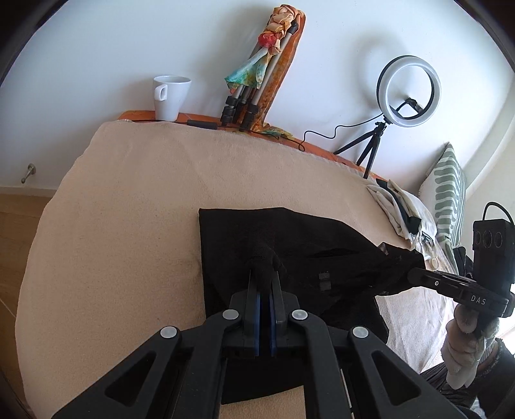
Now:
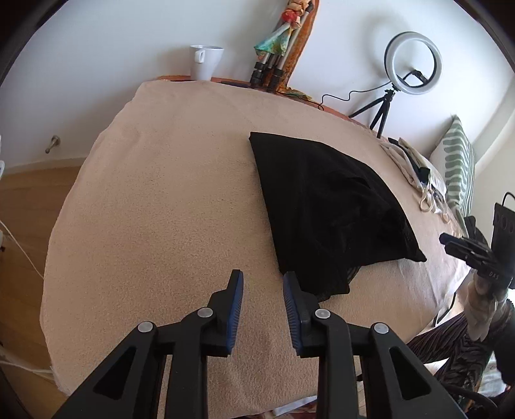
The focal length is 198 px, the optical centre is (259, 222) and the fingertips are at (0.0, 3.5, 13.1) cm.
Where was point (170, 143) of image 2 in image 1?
[107, 229]
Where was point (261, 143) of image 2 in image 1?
[210, 226]
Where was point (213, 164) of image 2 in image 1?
[150, 265]
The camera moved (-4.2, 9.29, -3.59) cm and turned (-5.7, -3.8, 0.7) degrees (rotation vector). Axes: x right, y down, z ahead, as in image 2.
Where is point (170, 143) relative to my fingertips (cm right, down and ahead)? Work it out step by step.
Same point in image 1: (107, 229)
Lens distortion: too large to triangulate
Depth by eye ~ 21.7 cm
Right of the camera ~ -11.3 cm
Down from the camera ~ -10.0 cm
Offset = (right, down, depth) - fingertips = (-11.3, -10.0, 21.7) - (0.0, 3.5, 13.1) = (-11.3, -13.5, 8.6) cm
If I closed now, would that point be between the fingertips? no
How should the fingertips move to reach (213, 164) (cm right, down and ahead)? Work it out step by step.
Same point in image 1: (150, 265)
Lens distortion: too large to triangulate
Depth by eye ~ 21.8 cm
Right of the camera ~ -5.3 cm
Down from the camera ~ -6.8 cm
Offset = (right, down, depth) - fingertips = (-5.3, -6.8, 21.8) - (0.0, 3.5, 13.1) = (-5.3, -10.3, 8.7) cm
If I closed now, would that point be between the fingertips? no
